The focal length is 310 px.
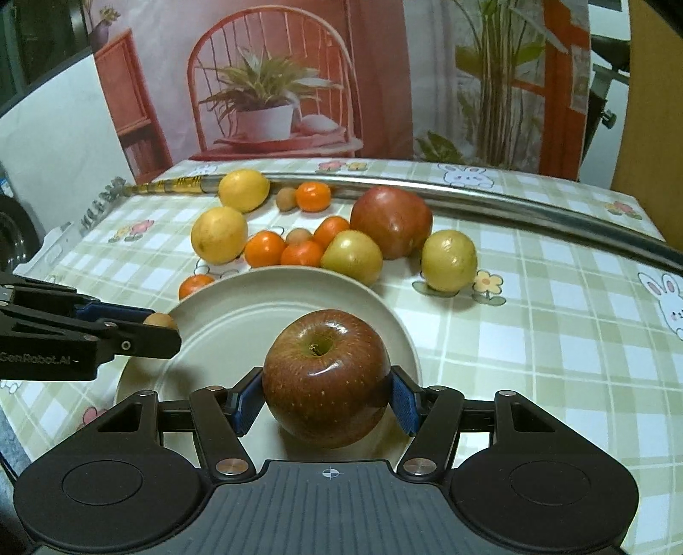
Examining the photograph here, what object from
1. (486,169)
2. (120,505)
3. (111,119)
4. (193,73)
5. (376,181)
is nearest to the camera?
(120,505)

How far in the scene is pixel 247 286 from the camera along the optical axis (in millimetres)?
254

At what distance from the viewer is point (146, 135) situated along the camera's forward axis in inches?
28.56

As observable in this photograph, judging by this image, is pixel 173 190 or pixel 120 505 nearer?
pixel 120 505

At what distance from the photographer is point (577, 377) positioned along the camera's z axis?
0.168 meters

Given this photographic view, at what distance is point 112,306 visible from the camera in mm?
176

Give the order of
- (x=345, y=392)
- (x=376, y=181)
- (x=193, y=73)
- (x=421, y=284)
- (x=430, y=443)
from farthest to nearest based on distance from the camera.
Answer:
(x=193, y=73) > (x=376, y=181) > (x=421, y=284) > (x=345, y=392) > (x=430, y=443)

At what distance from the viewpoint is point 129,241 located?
0.390 m

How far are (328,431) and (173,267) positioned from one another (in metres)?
0.279

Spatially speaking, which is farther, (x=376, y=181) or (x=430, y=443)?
(x=376, y=181)

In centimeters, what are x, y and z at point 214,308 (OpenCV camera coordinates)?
(-9.0, 0.6, 24.9)

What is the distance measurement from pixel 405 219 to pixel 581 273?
18.3 cm

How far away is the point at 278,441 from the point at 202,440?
0.117 metres

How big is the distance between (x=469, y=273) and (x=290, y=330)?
14.8cm

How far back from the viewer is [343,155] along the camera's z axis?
0.674 metres

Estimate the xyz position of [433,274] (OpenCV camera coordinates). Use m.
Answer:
(0.079, -0.020, 0.228)

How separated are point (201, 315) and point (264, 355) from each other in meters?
0.067

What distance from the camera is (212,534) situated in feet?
0.128

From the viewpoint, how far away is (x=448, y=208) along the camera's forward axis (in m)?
0.326

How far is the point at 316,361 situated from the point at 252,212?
304 mm

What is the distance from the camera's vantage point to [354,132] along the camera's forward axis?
2.064ft

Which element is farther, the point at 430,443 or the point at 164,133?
the point at 164,133

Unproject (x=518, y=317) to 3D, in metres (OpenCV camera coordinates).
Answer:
(0.147, 0.013, 0.214)
